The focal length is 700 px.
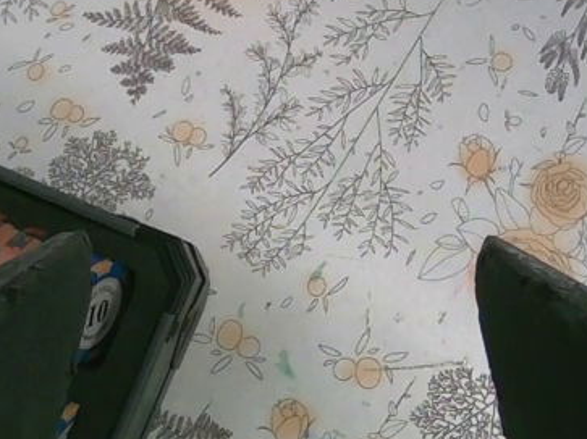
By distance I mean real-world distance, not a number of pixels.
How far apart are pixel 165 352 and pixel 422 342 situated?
109 millimetres

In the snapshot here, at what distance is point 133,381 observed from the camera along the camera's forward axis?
253 millimetres

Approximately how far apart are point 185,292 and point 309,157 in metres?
0.09

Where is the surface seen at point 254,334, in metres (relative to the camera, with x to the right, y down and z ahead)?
(-0.017, 0.049, 0.305)

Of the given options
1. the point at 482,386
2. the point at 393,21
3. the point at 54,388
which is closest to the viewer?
the point at 54,388

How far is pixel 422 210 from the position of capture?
0.31 metres

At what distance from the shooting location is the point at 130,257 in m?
0.26

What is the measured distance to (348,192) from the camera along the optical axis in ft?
1.02

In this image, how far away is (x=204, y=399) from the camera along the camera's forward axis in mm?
302

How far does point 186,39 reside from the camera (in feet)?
1.07

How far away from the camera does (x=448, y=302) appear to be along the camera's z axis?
30.1 cm

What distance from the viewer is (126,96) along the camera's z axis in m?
0.33

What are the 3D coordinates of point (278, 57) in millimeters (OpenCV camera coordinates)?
(-7, -76, 322)

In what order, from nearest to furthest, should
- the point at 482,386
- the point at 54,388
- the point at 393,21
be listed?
1. the point at 54,388
2. the point at 482,386
3. the point at 393,21

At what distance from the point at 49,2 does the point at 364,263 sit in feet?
0.66

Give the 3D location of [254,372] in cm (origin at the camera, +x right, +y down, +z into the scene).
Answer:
(-1.7, 6.5, 30.3)

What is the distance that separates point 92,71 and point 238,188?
9.2 cm

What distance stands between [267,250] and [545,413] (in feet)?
0.68

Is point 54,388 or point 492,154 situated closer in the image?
point 54,388

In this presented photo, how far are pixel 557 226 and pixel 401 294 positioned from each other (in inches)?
2.89

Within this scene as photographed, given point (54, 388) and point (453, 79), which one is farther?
point (453, 79)

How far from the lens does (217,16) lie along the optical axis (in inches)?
12.88
